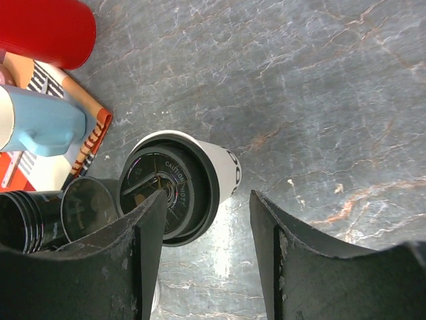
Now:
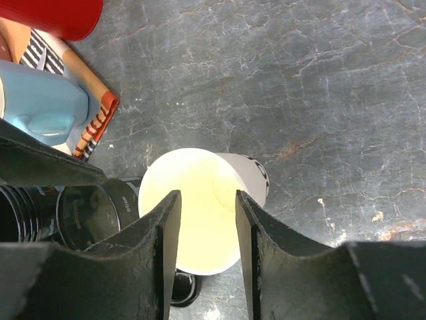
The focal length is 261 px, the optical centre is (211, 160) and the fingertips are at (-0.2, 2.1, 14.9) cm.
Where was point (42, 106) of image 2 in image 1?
[45, 122]
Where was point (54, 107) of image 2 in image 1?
[55, 123]
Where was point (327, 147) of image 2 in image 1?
[289, 134]
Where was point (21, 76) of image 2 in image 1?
[27, 98]
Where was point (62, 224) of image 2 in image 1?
[67, 227]
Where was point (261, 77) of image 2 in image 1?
[230, 82]
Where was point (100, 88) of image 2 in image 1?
[96, 106]
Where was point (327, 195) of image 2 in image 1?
[294, 175]
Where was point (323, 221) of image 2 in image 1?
[294, 199]
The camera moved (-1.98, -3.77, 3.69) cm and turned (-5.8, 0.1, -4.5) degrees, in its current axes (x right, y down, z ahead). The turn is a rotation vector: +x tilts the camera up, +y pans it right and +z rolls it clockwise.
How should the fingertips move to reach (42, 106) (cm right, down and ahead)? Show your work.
In image 1: (45, 122)
Lens distortion: small
Without the rotation = (45, 122) rotated by (5.8, -0.1, 4.5) degrees = (45, 81)
Disparity in y = 81 - 106 = -25 px
Pixels from centre = 81 - 160 = -79 px
Depth = (focal length * move down - pixels from centre * move ahead) / disparity = (261 * (-3.77) - (-79) * 3.69) / (-25) = (-983.97 - (-291.51)) / (-25) = -692.46 / (-25) = 27.7 cm
Right of the camera: about -18.2 cm
Down from the camera: about -5.8 cm
From the fingertips = (right, down, depth) - fingertips = (-18.2, -5.8, 27.7) - (-0.2, 2.1, 14.9) = (-18.0, -7.9, 12.8) cm
Would closing now pinch that exact spot? no
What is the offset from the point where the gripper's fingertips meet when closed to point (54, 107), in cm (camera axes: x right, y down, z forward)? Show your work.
In image 1: (55, 123)
Lens distortion: small
Without the rotation = (55, 123) rotated by (5.8, -0.1, 4.5) degrees = (55, 83)
Disparity in y = 83 - 107 = -24 px
Pixels from centre = 83 - 160 = -77 px
Depth = (focal length * move down - pixels from centre * move ahead) / disparity = (261 * (-3.77) - (-77) * 3.69) / (-24) = (-983.97 - (-284.13)) / (-24) = -699.84 / (-24) = 29.2 cm
Right of the camera: about -17.8 cm
Down from the camera: about -6.1 cm
From the fingertips = (right, down, depth) - fingertips = (-17.8, -6.1, 29.2) - (-0.2, 2.1, 14.9) = (-17.6, -8.2, 14.3) cm
Would closing now pinch that exact spot? no
